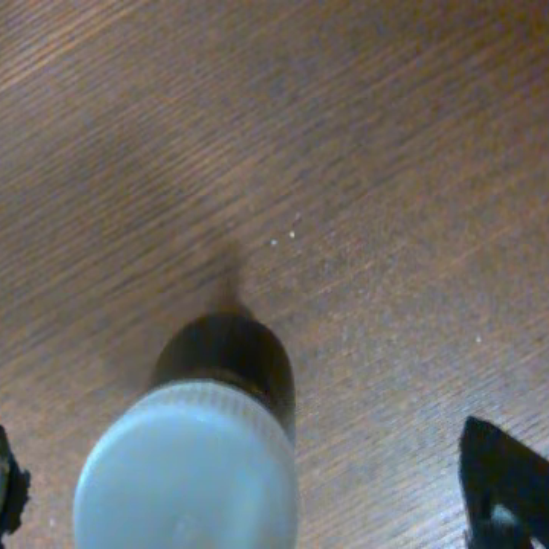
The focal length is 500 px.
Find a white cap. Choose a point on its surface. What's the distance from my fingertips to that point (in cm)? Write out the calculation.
Where the fingertips would meet: pixel (215, 455), depth ≈ 9.5 cm
White cap: pixel (188, 471), depth ≈ 6.2 cm
Ahead = object depth - fingertip depth = 6.2 - 9.5 = -3.3 cm
Right of the fingertips ≈ -0.3 cm
Down from the fingertips ≈ -1.0 cm
Total distance = √(ahead² + right² + down²) = √((-3.3)² + (-0.3)² + (-1.0)²) = 3.5 cm
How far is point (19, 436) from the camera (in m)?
0.17
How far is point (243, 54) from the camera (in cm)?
18.1
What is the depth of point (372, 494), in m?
0.16
